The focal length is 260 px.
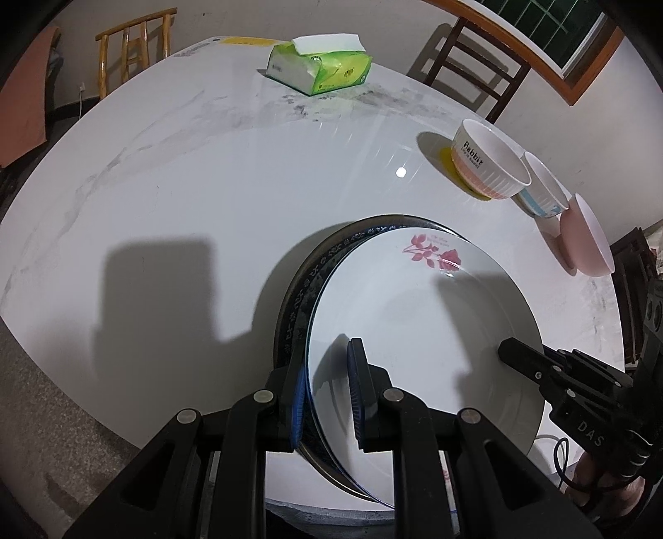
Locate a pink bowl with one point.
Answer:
(586, 236)

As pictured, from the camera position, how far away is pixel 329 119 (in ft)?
0.88

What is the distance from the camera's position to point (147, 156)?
0.19 m

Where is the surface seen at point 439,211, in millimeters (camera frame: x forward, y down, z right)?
(247, -75, 117)

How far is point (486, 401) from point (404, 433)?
0.14 metres

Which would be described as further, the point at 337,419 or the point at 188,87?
the point at 188,87

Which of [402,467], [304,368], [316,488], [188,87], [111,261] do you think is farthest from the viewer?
[188,87]

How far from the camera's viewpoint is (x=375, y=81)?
370 mm

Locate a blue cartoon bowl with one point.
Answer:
(543,186)

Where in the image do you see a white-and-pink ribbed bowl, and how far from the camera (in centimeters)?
[489,165], 23.4 centimeters

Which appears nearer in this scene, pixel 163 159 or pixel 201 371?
pixel 201 371

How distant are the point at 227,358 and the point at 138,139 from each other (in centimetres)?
26.5

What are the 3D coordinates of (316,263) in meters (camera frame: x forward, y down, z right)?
(0.150, -0.010, -0.008)

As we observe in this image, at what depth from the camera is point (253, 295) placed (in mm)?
165

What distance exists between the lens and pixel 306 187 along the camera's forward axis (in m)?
0.21

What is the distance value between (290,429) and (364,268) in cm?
9.9

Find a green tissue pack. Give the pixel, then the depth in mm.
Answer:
[319, 62], 250 mm

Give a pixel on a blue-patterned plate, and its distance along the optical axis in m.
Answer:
[302,299], 0.138 m

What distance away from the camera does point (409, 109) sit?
343mm

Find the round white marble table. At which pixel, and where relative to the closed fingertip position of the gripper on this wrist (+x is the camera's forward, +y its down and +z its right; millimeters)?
[186,186], offset (55, -117, -124)

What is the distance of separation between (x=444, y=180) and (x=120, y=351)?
1.191ft

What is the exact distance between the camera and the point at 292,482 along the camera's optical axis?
0.12 m

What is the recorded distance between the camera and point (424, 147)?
0.974ft
